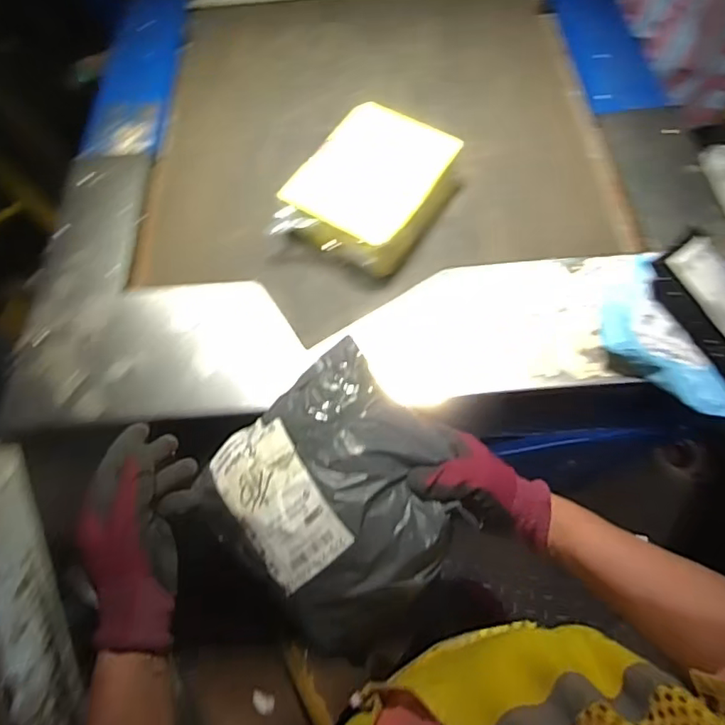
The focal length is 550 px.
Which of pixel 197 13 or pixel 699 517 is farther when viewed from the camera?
pixel 699 517

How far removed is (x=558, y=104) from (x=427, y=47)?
0.27 m

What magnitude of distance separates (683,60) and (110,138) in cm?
139.3

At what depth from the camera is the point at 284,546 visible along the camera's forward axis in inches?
18.02

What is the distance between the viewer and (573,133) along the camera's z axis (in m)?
0.70

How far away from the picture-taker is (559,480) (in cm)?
99.4

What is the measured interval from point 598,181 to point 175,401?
1.932 feet

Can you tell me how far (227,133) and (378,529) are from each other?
2.053 ft

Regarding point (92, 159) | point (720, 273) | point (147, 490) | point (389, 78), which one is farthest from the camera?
point (389, 78)

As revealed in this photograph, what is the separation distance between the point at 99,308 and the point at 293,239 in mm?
245

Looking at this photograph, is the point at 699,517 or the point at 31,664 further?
the point at 699,517

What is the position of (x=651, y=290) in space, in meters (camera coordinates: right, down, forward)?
(0.300, -0.078, 0.555)

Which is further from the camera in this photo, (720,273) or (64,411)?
(64,411)

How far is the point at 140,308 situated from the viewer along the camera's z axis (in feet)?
2.13

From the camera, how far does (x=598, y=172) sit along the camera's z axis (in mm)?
688

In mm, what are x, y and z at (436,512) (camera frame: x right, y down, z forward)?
(60, 116, 465)

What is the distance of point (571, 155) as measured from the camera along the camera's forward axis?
0.69m

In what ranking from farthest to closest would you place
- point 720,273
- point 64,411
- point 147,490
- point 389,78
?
point 389,78
point 64,411
point 720,273
point 147,490

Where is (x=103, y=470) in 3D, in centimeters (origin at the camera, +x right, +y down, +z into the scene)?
(-21.1, 8.2, 47.2)

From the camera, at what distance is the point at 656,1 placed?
1.21m

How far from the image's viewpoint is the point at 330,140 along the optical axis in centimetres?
65.2

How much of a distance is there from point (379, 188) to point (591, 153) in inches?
11.99

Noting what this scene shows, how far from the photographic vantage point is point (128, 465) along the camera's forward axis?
1.539ft
